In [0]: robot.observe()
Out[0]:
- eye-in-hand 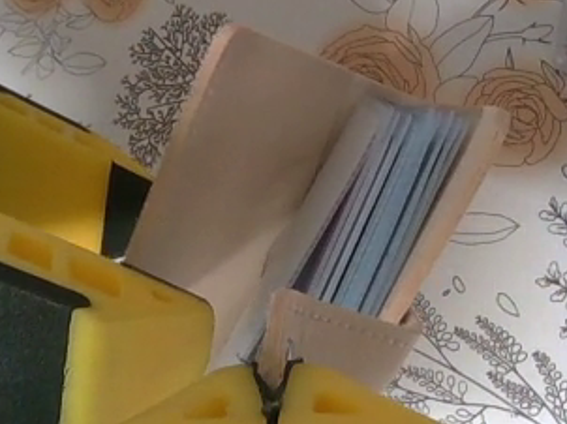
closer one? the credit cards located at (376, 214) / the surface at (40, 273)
The surface at (40, 273).
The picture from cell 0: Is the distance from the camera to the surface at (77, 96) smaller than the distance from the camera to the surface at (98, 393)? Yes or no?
No.
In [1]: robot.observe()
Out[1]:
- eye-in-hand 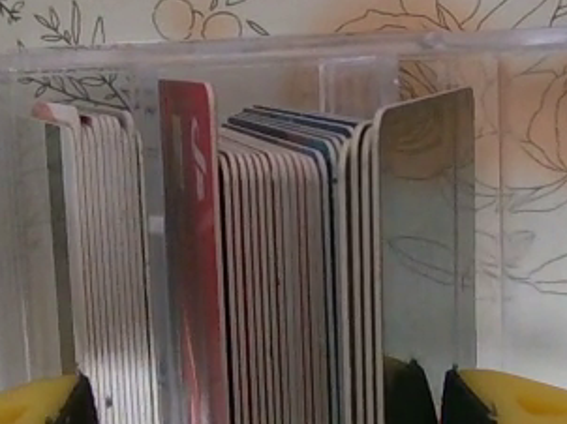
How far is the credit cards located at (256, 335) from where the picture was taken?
Approx. 0.092 meters.
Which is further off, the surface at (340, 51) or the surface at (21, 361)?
The surface at (21, 361).
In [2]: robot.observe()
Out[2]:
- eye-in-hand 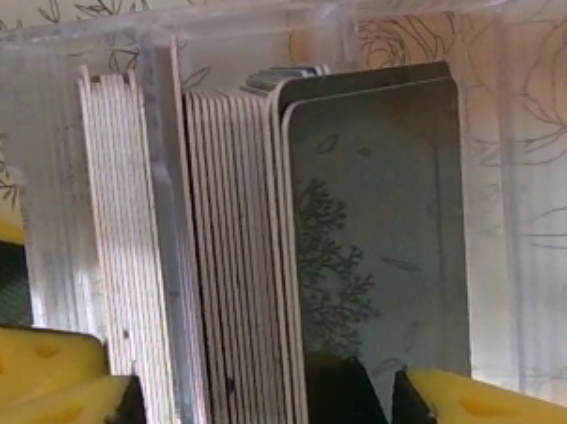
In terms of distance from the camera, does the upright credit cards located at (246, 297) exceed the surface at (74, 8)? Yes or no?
No.
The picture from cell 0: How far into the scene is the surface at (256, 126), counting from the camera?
Approx. 0.158 meters.
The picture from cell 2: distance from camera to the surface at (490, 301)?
Approx. 0.155 meters.
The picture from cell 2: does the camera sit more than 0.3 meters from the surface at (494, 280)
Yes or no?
No.
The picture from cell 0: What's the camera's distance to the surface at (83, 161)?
Approx. 0.193 meters.
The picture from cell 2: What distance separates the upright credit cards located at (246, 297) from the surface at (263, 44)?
Approx. 0.079 meters.
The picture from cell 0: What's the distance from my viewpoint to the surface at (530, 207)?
Approx. 0.190 meters.
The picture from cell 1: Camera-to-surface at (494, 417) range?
Approx. 0.079 meters.
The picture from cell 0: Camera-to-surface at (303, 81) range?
Approx. 0.159 meters.
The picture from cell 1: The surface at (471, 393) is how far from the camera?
Approx. 0.085 meters.
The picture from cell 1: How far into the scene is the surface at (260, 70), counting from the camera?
Approx. 0.147 meters.
